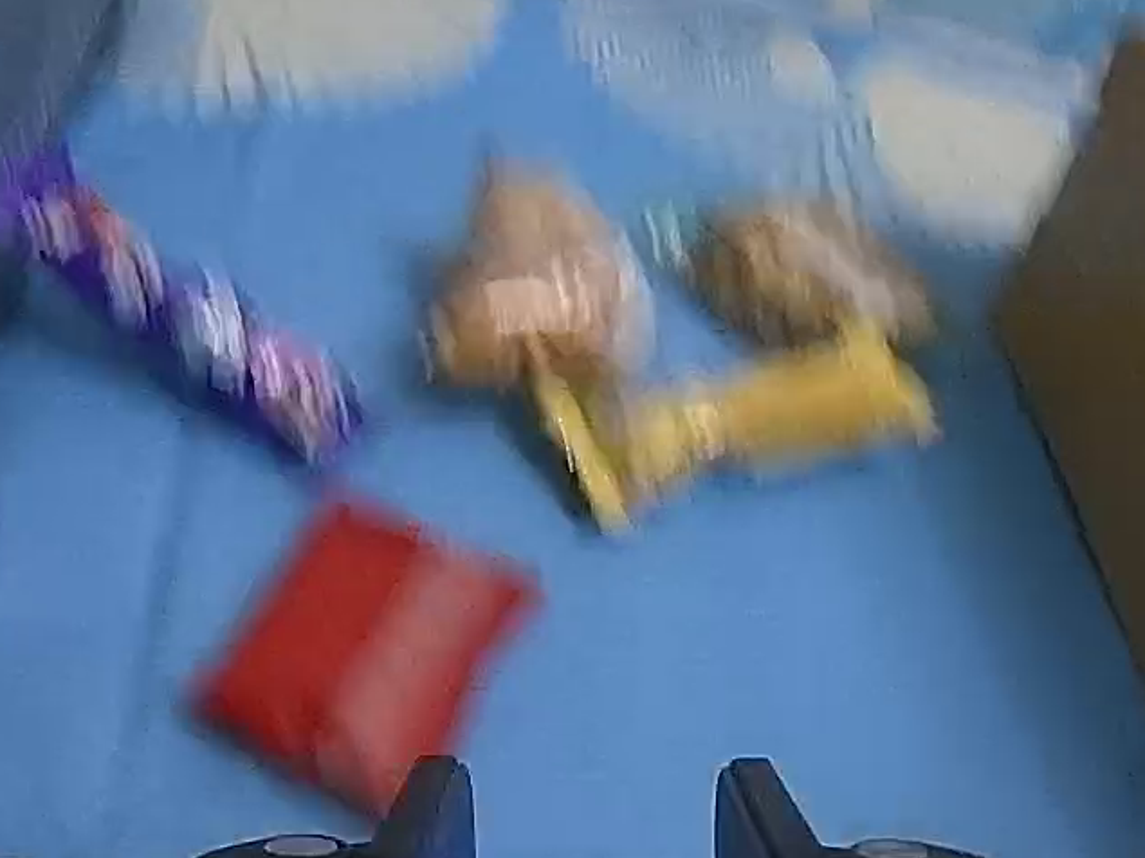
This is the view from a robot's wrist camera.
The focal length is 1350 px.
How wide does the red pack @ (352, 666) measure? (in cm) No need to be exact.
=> about 5 centimetres
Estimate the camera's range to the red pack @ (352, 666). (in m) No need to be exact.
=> about 0.27 metres
